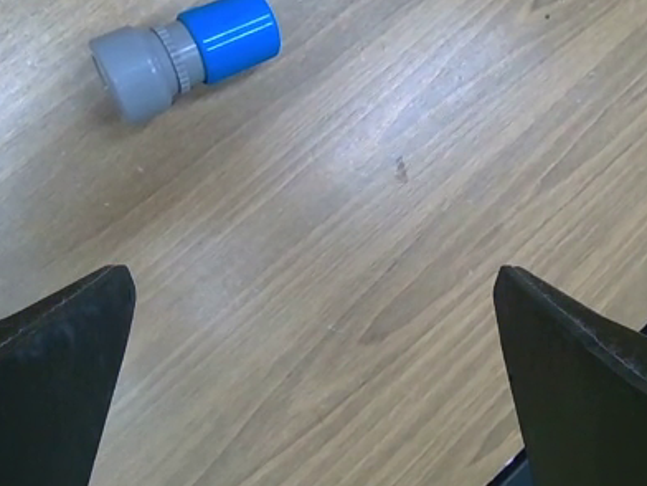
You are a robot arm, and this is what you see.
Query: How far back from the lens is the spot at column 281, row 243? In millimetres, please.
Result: 278 mm.
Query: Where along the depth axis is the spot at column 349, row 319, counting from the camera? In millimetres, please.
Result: 295 mm.
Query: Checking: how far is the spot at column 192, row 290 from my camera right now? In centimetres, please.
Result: 26.9 cm.
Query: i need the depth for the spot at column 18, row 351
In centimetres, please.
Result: 10.0 cm.
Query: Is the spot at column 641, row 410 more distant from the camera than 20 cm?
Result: No.
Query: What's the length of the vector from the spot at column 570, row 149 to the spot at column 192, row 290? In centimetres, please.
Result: 19.6 cm.
